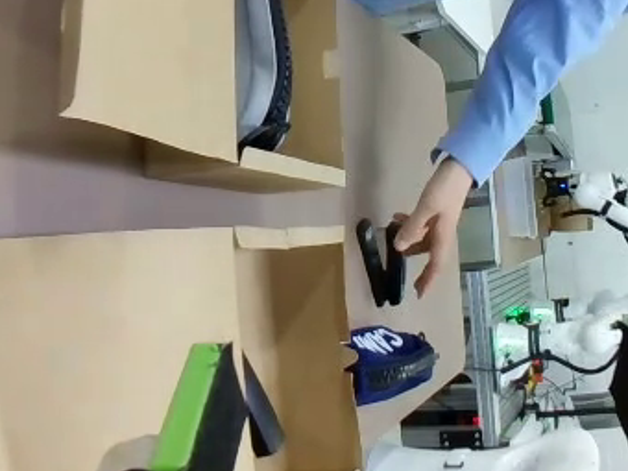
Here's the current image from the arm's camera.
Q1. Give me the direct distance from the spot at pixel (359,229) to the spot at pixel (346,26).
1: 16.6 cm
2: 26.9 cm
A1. 2: 26.9 cm

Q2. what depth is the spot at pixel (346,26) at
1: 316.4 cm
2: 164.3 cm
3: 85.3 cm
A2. 3: 85.3 cm

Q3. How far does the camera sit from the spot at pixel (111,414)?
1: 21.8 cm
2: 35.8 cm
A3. 2: 35.8 cm

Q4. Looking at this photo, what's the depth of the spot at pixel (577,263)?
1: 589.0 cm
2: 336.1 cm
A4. 2: 336.1 cm

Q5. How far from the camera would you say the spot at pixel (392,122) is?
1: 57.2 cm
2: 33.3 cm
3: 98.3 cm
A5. 3: 98.3 cm

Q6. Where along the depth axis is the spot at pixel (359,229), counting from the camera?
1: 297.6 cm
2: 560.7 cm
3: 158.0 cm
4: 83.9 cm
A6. 4: 83.9 cm

